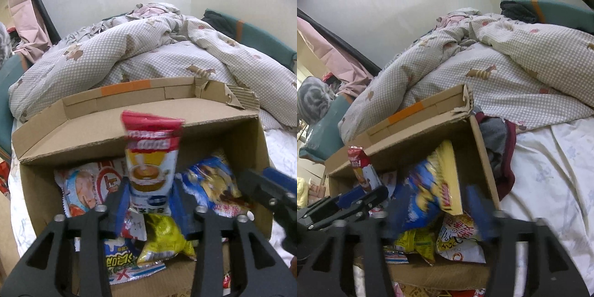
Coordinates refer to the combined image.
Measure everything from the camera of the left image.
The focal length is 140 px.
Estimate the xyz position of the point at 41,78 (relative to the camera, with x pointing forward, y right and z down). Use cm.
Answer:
(26.3, -29.3, -19.0)

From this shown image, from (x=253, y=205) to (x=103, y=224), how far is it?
0.675ft

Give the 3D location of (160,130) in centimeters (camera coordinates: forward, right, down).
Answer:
(8.9, 0.8, -1.2)

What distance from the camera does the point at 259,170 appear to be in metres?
0.142

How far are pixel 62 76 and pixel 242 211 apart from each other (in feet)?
1.345

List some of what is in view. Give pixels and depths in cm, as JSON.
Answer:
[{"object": "cardboard box", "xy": [95, 137], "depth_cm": 11.8}, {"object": "checked duvet", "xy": [172, 52], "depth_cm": 32.3}, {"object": "red-topped rice cake packet", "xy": [151, 160], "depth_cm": 9.6}, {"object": "yellow bag", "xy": [163, 237], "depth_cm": 13.5}]

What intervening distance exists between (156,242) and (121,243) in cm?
4.2

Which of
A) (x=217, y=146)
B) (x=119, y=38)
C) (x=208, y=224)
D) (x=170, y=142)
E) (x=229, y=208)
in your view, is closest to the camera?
(x=208, y=224)

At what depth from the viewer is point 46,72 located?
27.3cm

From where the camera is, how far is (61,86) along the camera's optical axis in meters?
0.243

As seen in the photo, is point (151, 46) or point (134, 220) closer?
point (134, 220)

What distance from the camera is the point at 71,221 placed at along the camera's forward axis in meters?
0.069

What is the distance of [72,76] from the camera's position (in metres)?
0.240

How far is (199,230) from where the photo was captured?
0.205 ft

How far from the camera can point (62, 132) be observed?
16.0 cm

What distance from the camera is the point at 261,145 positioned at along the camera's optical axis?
0.441 ft

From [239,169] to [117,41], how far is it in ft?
1.173

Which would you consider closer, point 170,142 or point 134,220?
point 170,142
